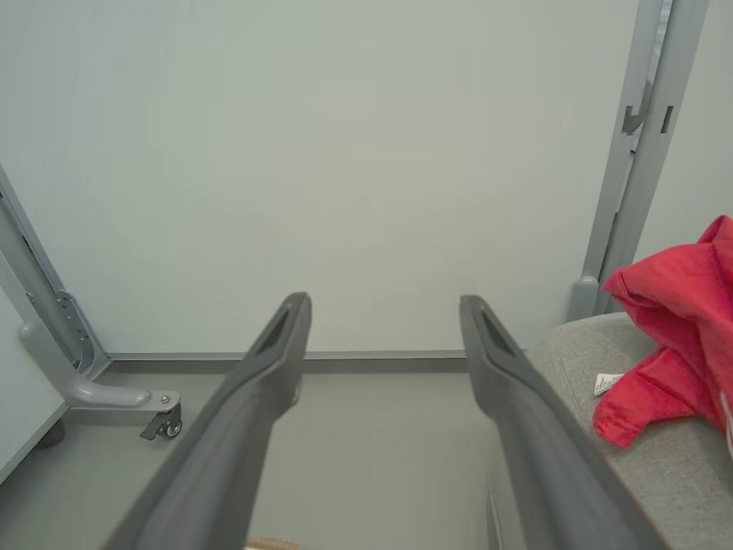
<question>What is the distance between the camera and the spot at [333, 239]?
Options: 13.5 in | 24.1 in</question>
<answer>24.1 in</answer>
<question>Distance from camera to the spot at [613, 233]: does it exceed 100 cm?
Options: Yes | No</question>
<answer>No</answer>
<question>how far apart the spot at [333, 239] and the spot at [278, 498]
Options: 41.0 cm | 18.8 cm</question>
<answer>41.0 cm</answer>
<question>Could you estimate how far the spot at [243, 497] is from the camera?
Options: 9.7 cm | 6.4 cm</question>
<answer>6.4 cm</answer>
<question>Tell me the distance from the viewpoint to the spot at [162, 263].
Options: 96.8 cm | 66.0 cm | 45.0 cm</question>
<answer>66.0 cm</answer>
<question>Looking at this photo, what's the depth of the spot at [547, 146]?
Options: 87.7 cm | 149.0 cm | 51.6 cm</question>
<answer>51.6 cm</answer>
